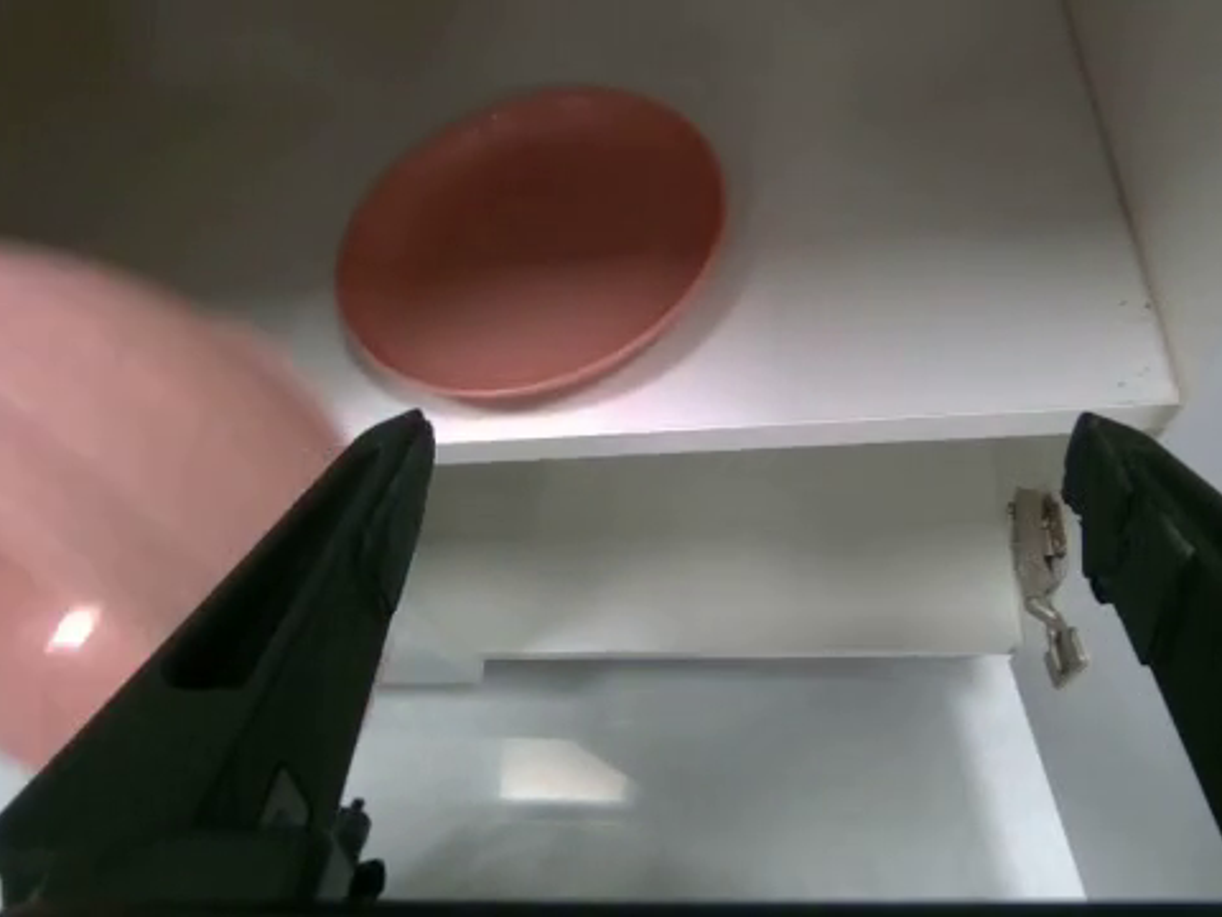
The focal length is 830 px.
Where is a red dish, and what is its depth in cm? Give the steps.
Position in the image: (533, 233)
Endpoints: (355, 335), (713, 157)
Size in pixels = sqrt((713 - 355)**2 + (335 - 157)**2) = 400 px
True size ~ 15.3 cm
Depth = focal length * true size / size in pixels = 830 * 15.3 / 400 = 31.7 cm
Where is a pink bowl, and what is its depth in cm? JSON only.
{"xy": [108, 436], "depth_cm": 14.6}
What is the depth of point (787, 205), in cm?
32.4
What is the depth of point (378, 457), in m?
0.11
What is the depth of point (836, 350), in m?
0.29
